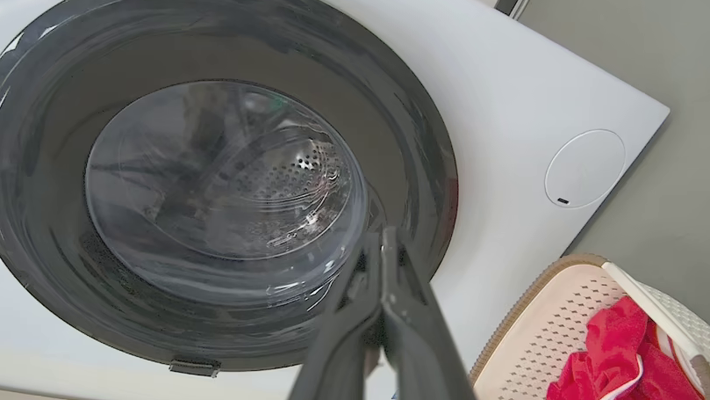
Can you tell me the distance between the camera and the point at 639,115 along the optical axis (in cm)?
54.4

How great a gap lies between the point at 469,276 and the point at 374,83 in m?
0.333

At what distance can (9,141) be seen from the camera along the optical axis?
1.412 feet

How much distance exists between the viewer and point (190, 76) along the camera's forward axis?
1.421 feet

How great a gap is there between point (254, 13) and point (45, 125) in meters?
0.235

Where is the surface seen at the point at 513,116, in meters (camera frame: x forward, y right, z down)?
(0.519, 0.193, -0.102)

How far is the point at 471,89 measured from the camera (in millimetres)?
494

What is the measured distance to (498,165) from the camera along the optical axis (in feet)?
1.805

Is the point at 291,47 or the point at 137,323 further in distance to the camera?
the point at 137,323

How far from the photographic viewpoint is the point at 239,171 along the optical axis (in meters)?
0.549

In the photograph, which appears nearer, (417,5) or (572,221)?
(417,5)

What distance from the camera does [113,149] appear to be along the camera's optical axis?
485 mm

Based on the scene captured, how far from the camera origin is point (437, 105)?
1.630 feet

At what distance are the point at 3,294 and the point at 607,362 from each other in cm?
71.9

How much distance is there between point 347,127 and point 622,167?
395 mm

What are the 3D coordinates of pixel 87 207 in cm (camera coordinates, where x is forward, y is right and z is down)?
(50.0, -30.1, 0.8)

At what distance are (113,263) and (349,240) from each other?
290 millimetres

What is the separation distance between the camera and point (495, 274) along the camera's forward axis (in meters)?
0.640

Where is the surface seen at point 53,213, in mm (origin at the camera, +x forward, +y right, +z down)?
(481, -326, 14)

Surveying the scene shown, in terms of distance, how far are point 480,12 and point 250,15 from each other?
236mm
